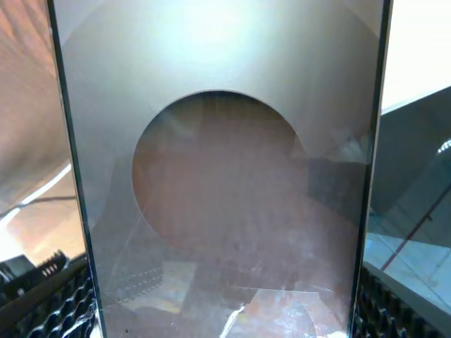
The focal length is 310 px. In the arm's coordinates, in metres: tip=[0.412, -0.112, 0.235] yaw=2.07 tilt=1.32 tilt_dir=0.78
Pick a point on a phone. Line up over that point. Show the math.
Phone: pixel (220, 89)
Where the gripper would land: (222, 277)
Error right in the picture ~ 0.040 m
Error up in the picture ~ 0.012 m
Picture right, in the arm's axes = (cos(yaw), sin(yaw)) = (cos(2.07), sin(2.07)) = (-0.479, 0.878)
Picture up, in the arm's axes = (-sin(yaw), cos(yaw)) = (-0.878, -0.479)
Move = error right * picture right + error up * picture up = 0.040 * (-0.479, 0.878) + 0.012 * (-0.878, -0.479) = (-0.030, 0.029) m
New position = tip + move = (0.412, -0.112) + (-0.030, 0.029) = (0.382, -0.083) m
Length of the move = sqrt((-0.030)**2 + 0.029**2) = 0.042 m
Already lined up (within 0.02 m)? 0.042 >= 0.02, so no
